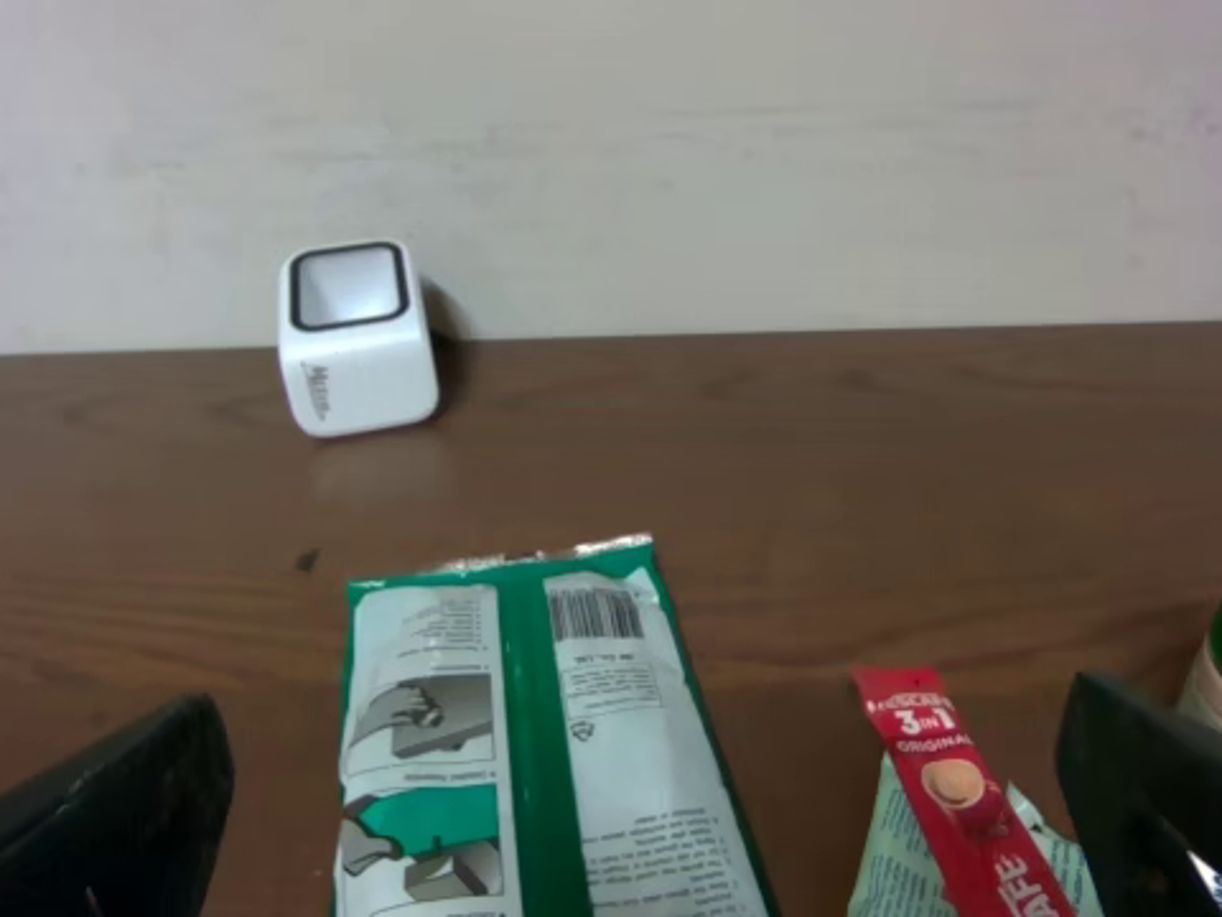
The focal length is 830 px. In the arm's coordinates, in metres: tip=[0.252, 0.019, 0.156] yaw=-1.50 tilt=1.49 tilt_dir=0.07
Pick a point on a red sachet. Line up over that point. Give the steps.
Red sachet: pixel (994, 864)
Going straight down, the gripper lands: below the image
Offset right in the image: about 0.088 m
Offset up in the image: about 0.073 m
Image right, in the arm's axes = (cos(yaw), sin(yaw)) = (cos(-1.50), sin(-1.50)) = (0.071, -0.997)
Image up, in the arm's axes = (-sin(yaw), cos(yaw)) = (0.997, 0.071)
Move = offset right * image right + offset up * image up = 0.088 * (0.071, -0.997) + 0.073 * (0.997, 0.071) = (0.079, -0.083) m
Target = tip + move = (0.252, 0.019) + (0.079, -0.083) = (0.331, -0.064) m
Length of the move = sqrt(0.079^2 + (-0.083)^2) = 0.115 m
Lined up before the move (within 0.02 m)? 0.115 >= 0.02, so no
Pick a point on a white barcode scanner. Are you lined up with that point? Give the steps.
White barcode scanner: pixel (355, 329)
Going straight down, the gripper lands: below the image
Offset right in the image: about -0.169 m
Offset up in the image: about 0.398 m
Image right, in the arm's axes = (cos(yaw), sin(yaw)) = (cos(-1.50), sin(-1.50)) = (0.071, -0.997)
Image up, in the arm's axes = (-sin(yaw), cos(yaw)) = (0.997, 0.071)
Move = offset right * image right + offset up * image up = -0.169 * (0.071, -0.997) + 0.398 * (0.997, 0.071) = (0.385, 0.197) m
Target = tip + move = (0.252, 0.019) + (0.385, 0.197) = (0.637, 0.216) m
Length of the move = sqrt(0.385^2 + 0.197^2) = 0.432 m
Lined up (within 0.02 m)? 0.432 >= 0.02, so no
